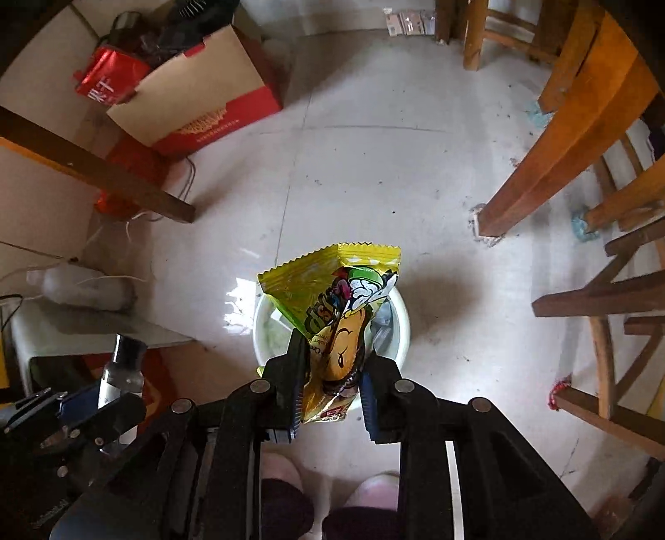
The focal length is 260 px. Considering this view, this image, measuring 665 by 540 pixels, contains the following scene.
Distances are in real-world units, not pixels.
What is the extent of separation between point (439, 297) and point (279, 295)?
39.3cm

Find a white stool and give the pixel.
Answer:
(83, 328)

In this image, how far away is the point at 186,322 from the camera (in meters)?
0.543

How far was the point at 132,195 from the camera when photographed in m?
0.399

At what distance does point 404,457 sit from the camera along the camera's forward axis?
0.051 metres

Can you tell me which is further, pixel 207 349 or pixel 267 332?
pixel 207 349

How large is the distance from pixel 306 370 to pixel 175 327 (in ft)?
1.940

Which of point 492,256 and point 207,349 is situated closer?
point 492,256

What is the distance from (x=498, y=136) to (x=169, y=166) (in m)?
0.904

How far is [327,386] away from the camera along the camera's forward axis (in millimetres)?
95

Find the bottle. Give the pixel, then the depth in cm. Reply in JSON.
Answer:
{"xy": [121, 370], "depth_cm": 10.5}

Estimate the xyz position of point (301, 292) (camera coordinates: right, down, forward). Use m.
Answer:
(-0.009, 0.007, 0.100)

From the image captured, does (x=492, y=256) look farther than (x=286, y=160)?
No

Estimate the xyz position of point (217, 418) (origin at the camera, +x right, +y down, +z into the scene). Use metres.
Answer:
(-0.034, 0.045, 0.067)

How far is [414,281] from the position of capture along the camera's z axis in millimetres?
435

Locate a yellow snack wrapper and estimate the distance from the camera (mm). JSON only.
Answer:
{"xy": [333, 299], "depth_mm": 102}

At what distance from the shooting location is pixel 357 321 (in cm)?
9.4

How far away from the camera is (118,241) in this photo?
25.65 inches

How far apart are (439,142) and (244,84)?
44.8 centimetres

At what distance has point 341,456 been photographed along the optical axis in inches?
16.45
